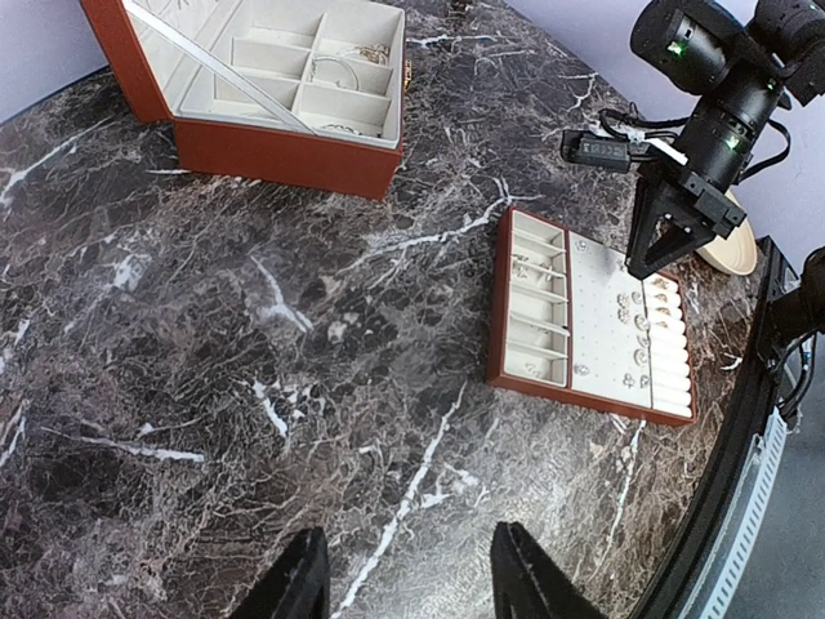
Which of the wooden box at x=588, y=335 or the jewelry at x=319, y=58 is nearest the gripper's fingertips?
The wooden box.

